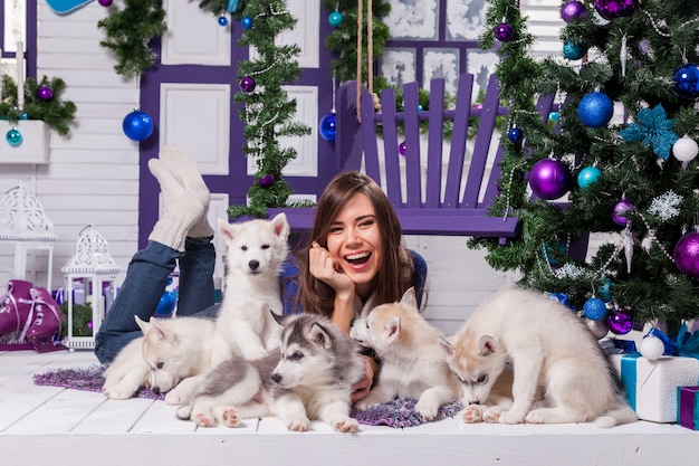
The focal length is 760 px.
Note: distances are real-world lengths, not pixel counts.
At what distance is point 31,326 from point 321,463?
323 cm

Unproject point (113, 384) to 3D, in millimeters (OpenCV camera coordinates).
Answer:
(-829, 533, 2676)

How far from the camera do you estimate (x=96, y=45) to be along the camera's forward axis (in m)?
6.31

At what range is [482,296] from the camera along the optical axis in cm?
631

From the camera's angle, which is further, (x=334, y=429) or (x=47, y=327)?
(x=47, y=327)

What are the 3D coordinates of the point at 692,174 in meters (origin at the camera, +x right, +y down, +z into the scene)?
(1.07, -0.18, 2.38)

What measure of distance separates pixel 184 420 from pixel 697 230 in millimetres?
1663

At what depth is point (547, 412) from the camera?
2123 millimetres

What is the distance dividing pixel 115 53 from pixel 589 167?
185 inches

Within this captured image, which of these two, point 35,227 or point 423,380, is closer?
point 423,380

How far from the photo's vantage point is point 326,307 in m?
2.74

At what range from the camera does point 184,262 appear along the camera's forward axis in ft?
11.7

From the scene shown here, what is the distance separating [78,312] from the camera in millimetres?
4805

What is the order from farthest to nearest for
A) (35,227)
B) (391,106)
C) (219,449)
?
(35,227) > (391,106) > (219,449)

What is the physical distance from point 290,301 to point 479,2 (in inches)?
175

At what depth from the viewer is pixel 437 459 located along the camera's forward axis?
6.56 ft

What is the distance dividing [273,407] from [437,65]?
479 centimetres

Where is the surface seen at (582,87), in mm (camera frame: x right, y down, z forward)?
(808, -504, 2645)

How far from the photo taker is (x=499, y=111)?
459 cm

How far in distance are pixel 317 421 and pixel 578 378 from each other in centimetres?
74

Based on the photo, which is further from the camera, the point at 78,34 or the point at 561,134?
the point at 78,34

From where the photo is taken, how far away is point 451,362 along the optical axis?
7.32ft

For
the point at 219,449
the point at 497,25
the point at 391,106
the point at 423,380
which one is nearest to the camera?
the point at 219,449
